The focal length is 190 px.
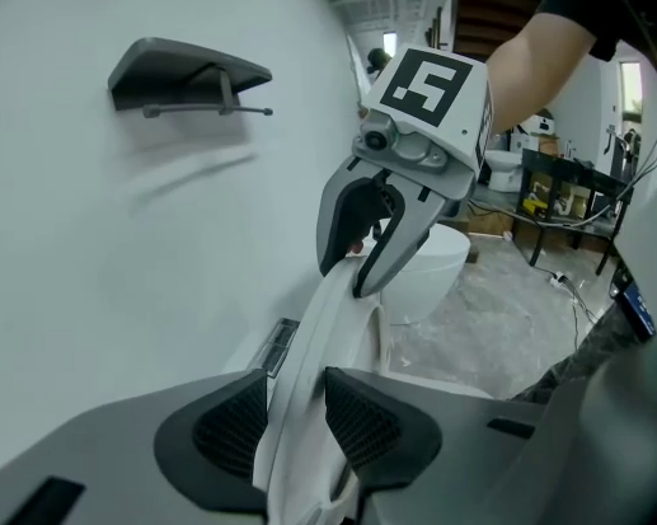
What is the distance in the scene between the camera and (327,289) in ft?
0.459

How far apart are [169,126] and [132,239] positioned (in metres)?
0.189

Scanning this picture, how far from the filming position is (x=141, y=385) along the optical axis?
17.2cm

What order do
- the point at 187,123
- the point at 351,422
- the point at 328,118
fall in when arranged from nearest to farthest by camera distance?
the point at 351,422 → the point at 187,123 → the point at 328,118

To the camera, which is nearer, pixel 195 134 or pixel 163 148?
pixel 163 148

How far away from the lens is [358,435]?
0.076 meters

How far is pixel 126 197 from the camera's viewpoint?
0.164m

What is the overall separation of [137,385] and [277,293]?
414mm

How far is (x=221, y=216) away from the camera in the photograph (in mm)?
335

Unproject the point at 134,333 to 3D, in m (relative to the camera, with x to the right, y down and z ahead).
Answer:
(-0.266, 0.098, 0.175)

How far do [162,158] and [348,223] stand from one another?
0.290 meters

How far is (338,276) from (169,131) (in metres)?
0.337

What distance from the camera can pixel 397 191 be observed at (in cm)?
14.6

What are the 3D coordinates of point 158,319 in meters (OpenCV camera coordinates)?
(-0.253, 0.085, 0.214)

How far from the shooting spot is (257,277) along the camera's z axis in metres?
0.452

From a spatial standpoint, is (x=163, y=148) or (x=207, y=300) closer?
(x=163, y=148)

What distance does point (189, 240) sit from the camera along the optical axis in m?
0.269

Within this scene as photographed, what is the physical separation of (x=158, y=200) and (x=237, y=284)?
230 mm

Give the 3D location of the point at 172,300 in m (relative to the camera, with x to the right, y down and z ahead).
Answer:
(-0.244, 0.059, 0.239)

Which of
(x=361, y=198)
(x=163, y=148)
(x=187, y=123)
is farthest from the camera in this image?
(x=187, y=123)

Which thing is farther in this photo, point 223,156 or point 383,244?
point 223,156

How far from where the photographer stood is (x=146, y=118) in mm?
166

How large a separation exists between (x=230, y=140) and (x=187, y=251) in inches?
9.94
